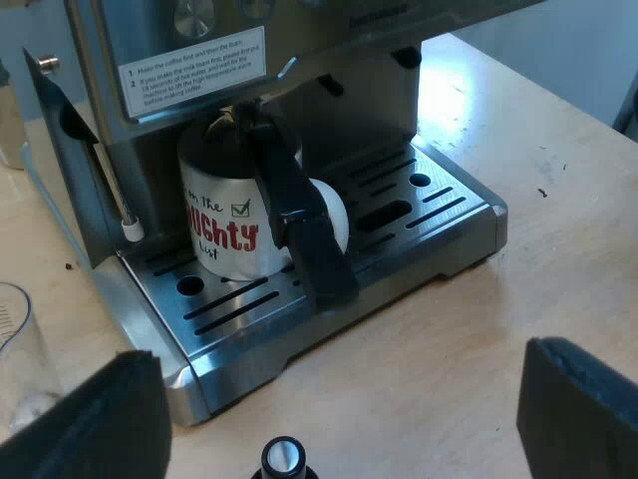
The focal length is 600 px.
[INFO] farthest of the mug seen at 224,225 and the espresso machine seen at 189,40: The mug
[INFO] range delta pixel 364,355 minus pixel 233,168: 3 inches
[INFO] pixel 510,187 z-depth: 24 inches
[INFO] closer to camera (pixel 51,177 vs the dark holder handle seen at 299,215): The dark holder handle seen at 299,215
